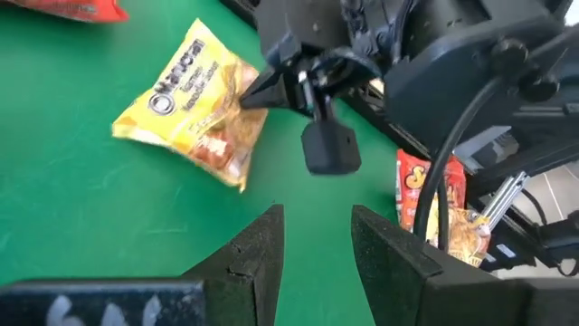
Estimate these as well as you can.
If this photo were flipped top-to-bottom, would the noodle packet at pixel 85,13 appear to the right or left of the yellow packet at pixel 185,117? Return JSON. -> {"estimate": "left"}
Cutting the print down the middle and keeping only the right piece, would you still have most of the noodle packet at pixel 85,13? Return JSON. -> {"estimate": "no"}
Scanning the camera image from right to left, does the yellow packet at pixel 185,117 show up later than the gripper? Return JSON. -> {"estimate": "yes"}
